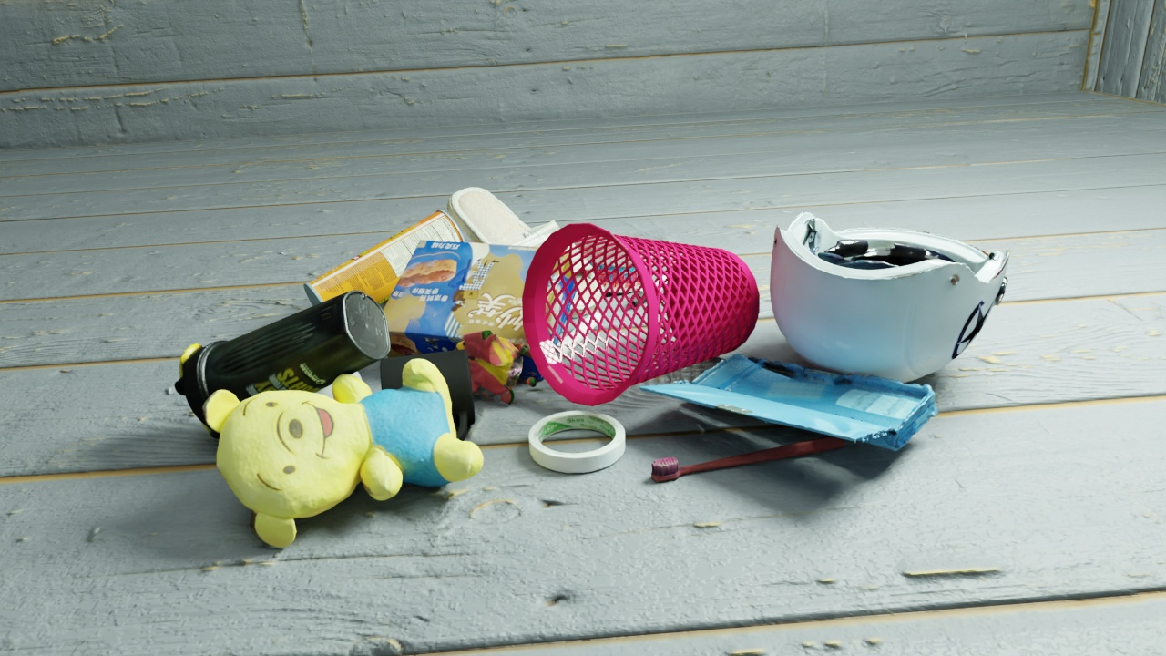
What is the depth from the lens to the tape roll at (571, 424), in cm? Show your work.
Edges: (528, 442), (625, 442)
Physical size parallel to the image plane ≈ 9.5 cm
Size in pixels = 625 − 528 = 97 px
Focal length ≈ 840 px
Depth = focal length × physical size / size in pixels = 840 × 9.5 / 97 = 82.3 cm
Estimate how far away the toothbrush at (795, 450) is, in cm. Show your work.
Edges: (651, 472), (844, 440)
Physical size parallel to the image plane ≈ 18.0 cm
Size in pixels = √((844 − 651)² + (472 − 440)²) = 196 px
Depth = focal length × physical size / size in pixels = 840 × 18.0 / 196 = 77.1 cm
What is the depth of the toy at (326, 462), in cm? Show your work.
Edges: (218, 471), (449, 386)
Physical size parallel to the image plane ≈ 21.7 cm
Size in pixels = √((449 − 218)² + (471 − 386)²) = 246 px
Depth = focal length × physical size / size in pixels = 840 × 21.7 / 246 = 74.1 cm
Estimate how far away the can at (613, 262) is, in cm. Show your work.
Edges: (578, 273), (639, 273)
Physical size parallel to the image plane ≈ 9.1 cm
Size in pixels = 639 − 578 = 61 px
Depth = focal length × physical size / size in pixels = 840 × 9.1 / 61 = 125.3 cm
